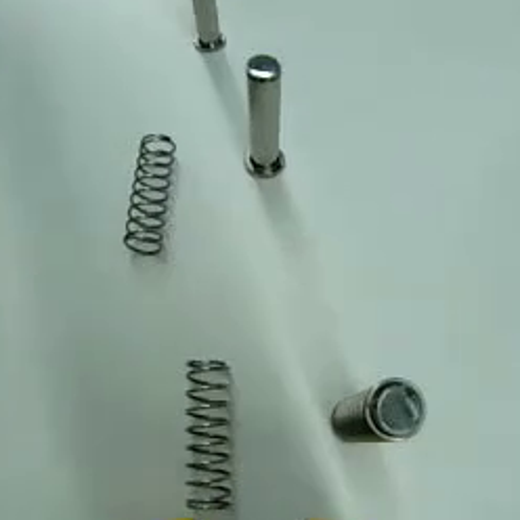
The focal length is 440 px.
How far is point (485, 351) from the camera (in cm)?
15.7
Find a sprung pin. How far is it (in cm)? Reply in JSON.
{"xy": [380, 409], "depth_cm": 10.1}
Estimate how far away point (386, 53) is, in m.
0.200
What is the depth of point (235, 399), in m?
0.155
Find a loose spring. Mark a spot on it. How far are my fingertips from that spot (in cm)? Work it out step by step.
Where the fingertips would meet: pixel (264, 518), depth: about 12.5 cm
Loose spring: pixel (208, 432), depth: about 15.2 cm
Ahead = object depth - fingertip depth = 15.2 - 12.5 = 2.7 cm
Right of the fingertips: about -1.9 cm
Down from the fingertips: about -2.1 cm
Straight-line distance = sqrt(ahead^2 + right^2 + down^2) = sqrt(2.7^2 + (-1.9)^2 + (-2.1)^2) = 3.9 cm
